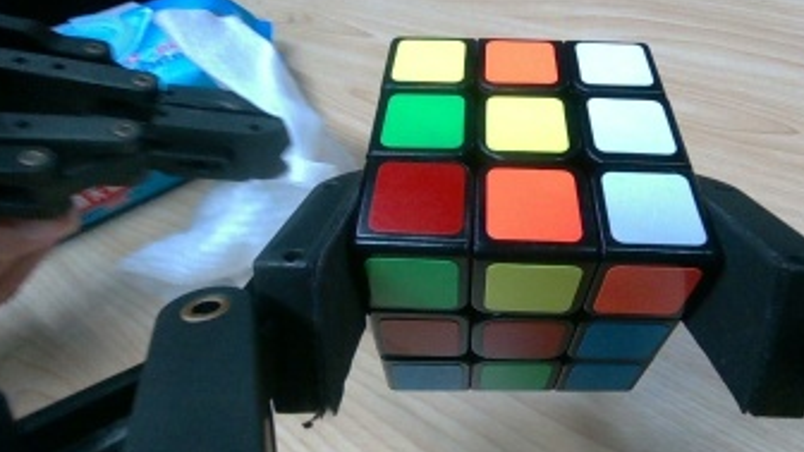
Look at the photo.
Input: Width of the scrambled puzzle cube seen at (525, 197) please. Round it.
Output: About 5 cm.
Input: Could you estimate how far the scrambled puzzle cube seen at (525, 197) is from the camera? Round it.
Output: About 8 cm.
